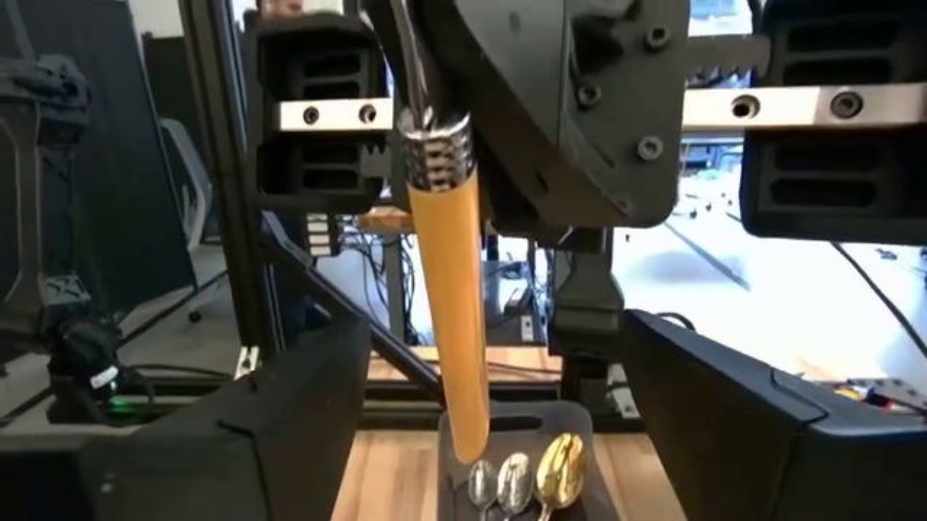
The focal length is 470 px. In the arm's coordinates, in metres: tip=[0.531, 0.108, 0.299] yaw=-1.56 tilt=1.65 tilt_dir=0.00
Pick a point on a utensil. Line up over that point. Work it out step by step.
Utensil: pixel (451, 290)
Where the gripper would land: (506, 338)
Error right in the picture ≈ -0.010 m
Error up in the picture ≈ -0.024 m, ignoring height (the point only appears above the landing spot because of the viewpoint)
Picture right, in the arm's axes = (cos(yaw), sin(yaw)) = (cos(-1.56), sin(-1.56)) = (0.011, -1.000)
Picture up, in the arm's axes = (-sin(yaw), cos(yaw)) = (1.000, 0.011)
Move = error right · picture right + error up · picture up = -0.010 · (0.011, -1.000) + (-0.024) · (1.000, 0.011) = (-0.024, 0.010) m
Target = tip + move = (0.531, 0.108) + (-0.024, 0.010) = (0.507, 0.118) m
Length of the move = √((-0.024)² + 0.010²) = 0.026 m
Lined up to begin with (within 0.02 m)? 0.026 ≥ 0.02, so no
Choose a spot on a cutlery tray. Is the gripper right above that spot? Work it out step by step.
Cutlery tray: pixel (571, 420)
Where the gripper would land: (506, 338)
Error right in the picture ≈ 0.079 m
Error up in the picture ≈ 0.294 m, ignoring height (the point only appears below the landing spot because of the viewpoint)
Picture right, in the arm's axes = (cos(yaw), sin(yaw)) = (cos(-1.56), sin(-1.56)) = (0.011, -1.000)
Picture up, in the arm's axes = (-sin(yaw), cos(yaw)) = (1.000, 0.011)
Move = error right · picture right + error up · picture up = 0.079 · (0.011, -1.000) + 0.294 · (1.000, 0.011) = (0.295, -0.076) m
Target = tip + move = (0.531, 0.108) + (0.295, -0.076) = (0.826, 0.032) m
Length of the move = √(0.295² + (-0.076)²) = 0.305 m
Lined up (within 0.02 m)? 0.305 ≥ 0.02, so no
